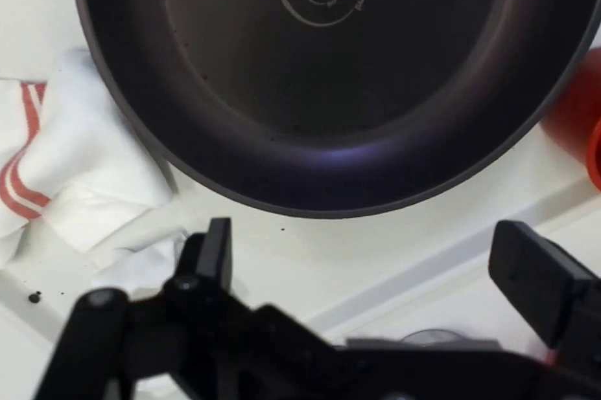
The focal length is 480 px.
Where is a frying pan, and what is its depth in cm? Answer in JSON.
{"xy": [331, 76], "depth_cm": 35.6}
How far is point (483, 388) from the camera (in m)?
0.09
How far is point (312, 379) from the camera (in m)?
0.08
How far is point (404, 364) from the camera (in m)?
0.09
